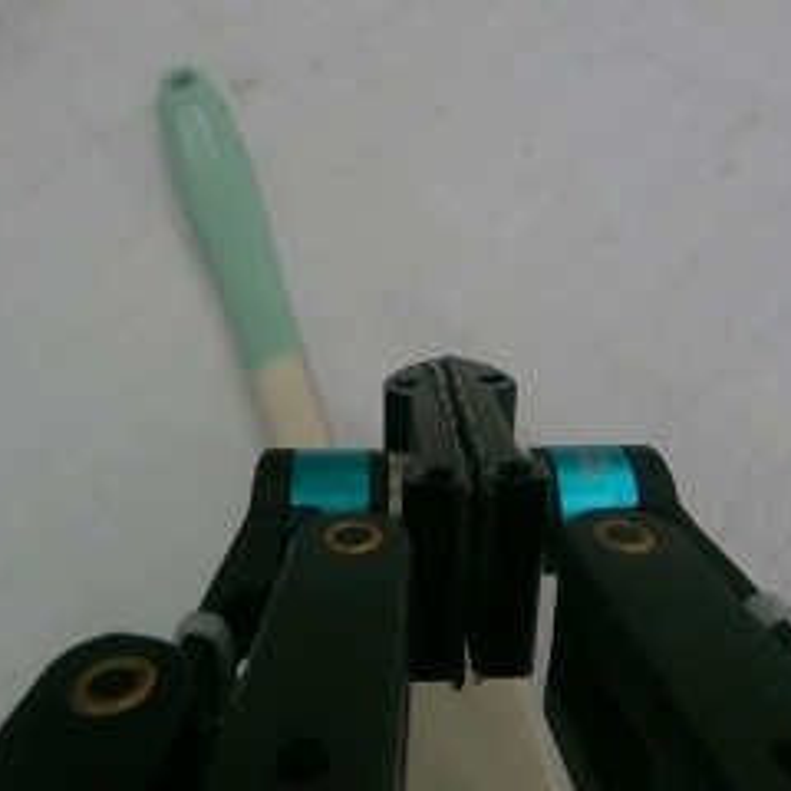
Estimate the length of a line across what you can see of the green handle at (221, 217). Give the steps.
Actual size ~ 1.7 cm
Edge pixels: (192, 228), (257, 205)
Apparent size = sqrt((257 - 192)**2 + (228 - 205)**2) = 69 px
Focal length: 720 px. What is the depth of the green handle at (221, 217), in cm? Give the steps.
Depth = focal length * actual size / apparent size = 720 * 1.7 / 69 = 17.7 cm
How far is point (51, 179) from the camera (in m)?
0.192
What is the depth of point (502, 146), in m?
0.171
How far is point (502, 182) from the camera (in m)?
0.165
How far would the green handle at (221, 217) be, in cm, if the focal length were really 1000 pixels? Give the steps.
Depth = focal length * actual size / apparent size = 1000 * 1.7 / 69 = 24.6 cm
